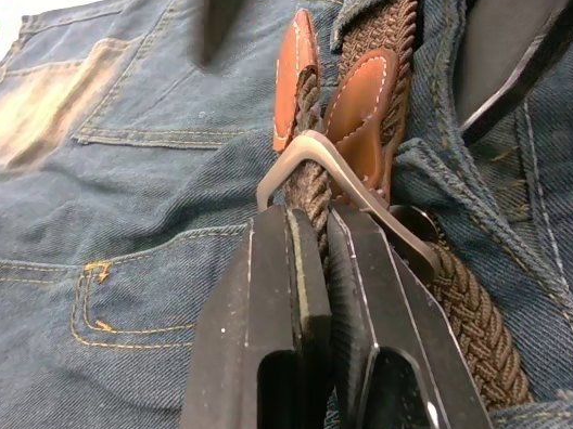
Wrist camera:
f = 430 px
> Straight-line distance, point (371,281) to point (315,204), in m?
0.030 m
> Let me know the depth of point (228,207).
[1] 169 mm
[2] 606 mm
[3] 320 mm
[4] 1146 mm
[1] 169 mm
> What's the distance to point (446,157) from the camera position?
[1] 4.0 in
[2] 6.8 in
[1] 4.0 in
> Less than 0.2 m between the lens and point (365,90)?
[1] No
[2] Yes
[2] Yes
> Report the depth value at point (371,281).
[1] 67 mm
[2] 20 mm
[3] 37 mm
[1] 67 mm
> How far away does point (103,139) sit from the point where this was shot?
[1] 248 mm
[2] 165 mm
[1] 248 mm
